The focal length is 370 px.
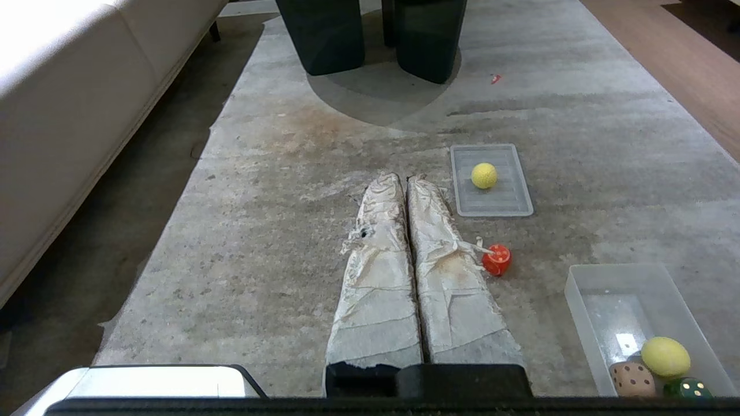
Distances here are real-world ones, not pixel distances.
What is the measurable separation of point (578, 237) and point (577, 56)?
0.888 m

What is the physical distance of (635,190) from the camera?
3.070 feet

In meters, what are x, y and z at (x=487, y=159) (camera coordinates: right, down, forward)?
(0.325, -0.144, 1.053)

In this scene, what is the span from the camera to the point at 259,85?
145.9 cm

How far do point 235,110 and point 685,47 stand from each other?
1683 mm

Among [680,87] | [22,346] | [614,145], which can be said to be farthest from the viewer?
[680,87]

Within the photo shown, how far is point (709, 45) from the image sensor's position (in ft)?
4.498

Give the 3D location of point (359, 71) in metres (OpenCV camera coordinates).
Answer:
(-0.049, -0.544, 1.453)

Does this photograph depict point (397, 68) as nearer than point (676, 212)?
No

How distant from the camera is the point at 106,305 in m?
0.852

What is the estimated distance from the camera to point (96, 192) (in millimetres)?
1113

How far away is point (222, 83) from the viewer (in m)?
1.499

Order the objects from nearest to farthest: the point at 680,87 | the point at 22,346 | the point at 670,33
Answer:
the point at 22,346 < the point at 680,87 < the point at 670,33

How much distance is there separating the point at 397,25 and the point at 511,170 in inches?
26.65

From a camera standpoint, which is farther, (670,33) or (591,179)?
(670,33)

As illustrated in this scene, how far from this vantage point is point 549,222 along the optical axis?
890 millimetres

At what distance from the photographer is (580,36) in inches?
59.15

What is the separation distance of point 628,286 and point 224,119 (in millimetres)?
1283

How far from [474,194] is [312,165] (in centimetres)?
47.4

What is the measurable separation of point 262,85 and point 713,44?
170.7 centimetres

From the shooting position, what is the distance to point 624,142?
3.469 ft

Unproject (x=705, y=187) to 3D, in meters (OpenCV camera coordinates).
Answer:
(0.833, -0.058, 0.923)

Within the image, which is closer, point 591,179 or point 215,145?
point 591,179
